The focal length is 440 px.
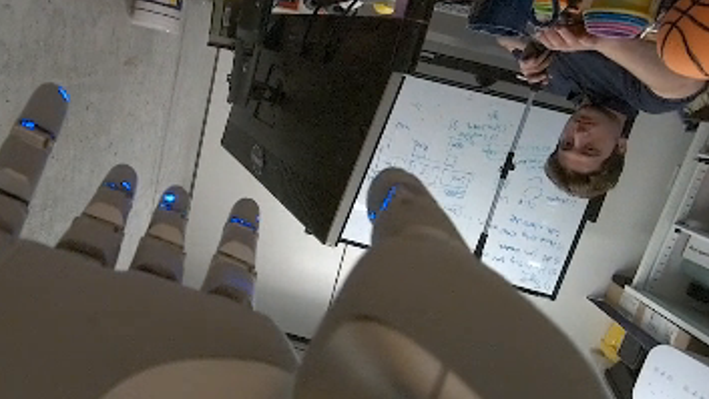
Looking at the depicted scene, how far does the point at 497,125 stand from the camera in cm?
209.6

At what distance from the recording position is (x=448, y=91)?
2028 mm

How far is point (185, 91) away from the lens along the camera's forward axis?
161.9cm

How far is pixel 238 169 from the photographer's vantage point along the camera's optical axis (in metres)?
2.264

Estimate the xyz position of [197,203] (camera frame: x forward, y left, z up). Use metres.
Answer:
(2.270, 0.840, -0.022)

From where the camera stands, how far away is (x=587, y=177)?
1778mm

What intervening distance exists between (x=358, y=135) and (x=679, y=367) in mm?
1864

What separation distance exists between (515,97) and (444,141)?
314 mm

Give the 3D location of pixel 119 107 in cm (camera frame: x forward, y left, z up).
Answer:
(95.0, 55.5, 20.3)

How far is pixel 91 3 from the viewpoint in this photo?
2.264ft

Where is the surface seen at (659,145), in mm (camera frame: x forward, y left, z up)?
(2489, -1347, 248)

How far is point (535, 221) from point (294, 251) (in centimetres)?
111.7

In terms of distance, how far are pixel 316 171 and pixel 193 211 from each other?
1675 millimetres

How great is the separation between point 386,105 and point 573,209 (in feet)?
5.793

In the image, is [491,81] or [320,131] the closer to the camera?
[320,131]

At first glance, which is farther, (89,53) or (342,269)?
(342,269)

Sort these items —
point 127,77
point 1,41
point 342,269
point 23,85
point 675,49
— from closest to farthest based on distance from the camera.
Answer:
1. point 1,41
2. point 23,85
3. point 675,49
4. point 127,77
5. point 342,269

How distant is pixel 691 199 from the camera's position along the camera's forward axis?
2435 millimetres

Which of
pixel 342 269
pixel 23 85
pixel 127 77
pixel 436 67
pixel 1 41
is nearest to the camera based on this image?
pixel 1 41

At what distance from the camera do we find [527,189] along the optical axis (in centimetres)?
221.3

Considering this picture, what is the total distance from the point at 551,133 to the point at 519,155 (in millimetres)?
148

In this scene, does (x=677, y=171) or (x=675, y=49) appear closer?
(x=675, y=49)

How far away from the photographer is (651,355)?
85.04 inches
